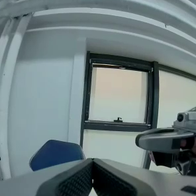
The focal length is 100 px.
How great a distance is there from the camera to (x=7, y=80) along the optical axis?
0.638 m

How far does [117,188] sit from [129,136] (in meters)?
1.242

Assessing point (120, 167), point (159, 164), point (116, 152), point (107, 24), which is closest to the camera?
point (120, 167)

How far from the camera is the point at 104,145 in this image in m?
1.136

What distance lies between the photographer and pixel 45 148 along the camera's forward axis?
2.097 ft

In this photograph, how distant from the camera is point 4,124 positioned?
603 millimetres

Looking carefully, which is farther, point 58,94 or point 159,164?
point 58,94

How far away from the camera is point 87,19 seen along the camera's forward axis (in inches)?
36.69

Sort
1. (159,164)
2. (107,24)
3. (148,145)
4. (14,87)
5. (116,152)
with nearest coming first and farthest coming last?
(148,145)
(159,164)
(14,87)
(107,24)
(116,152)

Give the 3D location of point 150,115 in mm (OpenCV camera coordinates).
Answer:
(674, 216, 1210)

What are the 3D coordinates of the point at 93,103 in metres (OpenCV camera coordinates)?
(-0.053, 0.069, 1.227)

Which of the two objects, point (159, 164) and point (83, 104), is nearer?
point (159, 164)

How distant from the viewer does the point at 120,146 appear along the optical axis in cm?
115.0

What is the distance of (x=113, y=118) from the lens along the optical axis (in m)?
1.222

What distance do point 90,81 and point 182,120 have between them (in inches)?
43.21

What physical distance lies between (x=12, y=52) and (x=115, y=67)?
1.108 meters

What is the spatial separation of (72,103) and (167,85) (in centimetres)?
130.0

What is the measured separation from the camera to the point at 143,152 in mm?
1161

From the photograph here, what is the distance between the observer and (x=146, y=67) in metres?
1.255

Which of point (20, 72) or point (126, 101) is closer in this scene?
point (20, 72)

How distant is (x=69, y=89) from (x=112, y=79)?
60.4 centimetres

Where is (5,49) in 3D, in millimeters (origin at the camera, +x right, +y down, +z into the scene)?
(-835, -478, 672)

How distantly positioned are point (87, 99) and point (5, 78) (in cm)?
87.0
